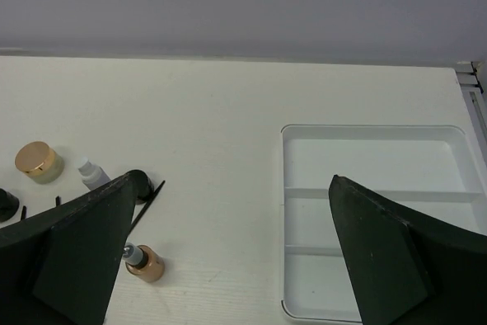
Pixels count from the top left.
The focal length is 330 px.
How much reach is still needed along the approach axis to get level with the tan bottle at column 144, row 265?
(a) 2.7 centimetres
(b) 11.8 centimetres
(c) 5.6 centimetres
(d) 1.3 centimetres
(c) 5.6 centimetres
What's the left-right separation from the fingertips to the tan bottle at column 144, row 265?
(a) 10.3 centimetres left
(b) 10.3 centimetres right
(a) 10.3 centimetres left
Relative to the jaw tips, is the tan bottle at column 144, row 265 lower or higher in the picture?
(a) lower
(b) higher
(a) lower
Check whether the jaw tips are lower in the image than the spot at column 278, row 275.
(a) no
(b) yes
(a) no
